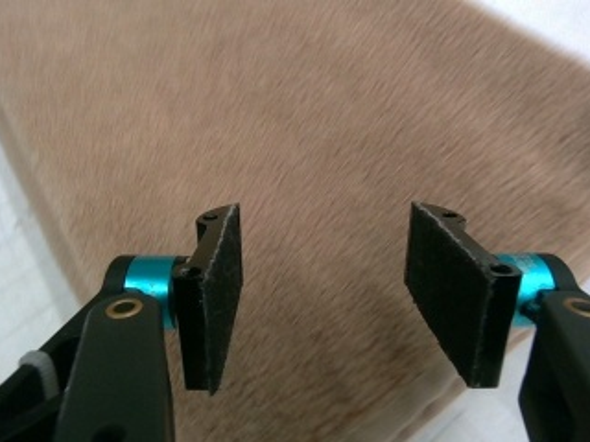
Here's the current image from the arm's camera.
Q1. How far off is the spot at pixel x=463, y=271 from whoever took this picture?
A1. 77 mm

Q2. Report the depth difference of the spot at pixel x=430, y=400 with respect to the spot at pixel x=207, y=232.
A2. 32 mm

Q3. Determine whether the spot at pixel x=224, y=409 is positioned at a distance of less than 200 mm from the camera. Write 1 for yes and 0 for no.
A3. 1

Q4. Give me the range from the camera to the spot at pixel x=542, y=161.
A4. 136 mm

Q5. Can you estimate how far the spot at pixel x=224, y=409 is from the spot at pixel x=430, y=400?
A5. 62 mm

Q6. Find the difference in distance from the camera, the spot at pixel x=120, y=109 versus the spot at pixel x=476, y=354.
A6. 107 mm

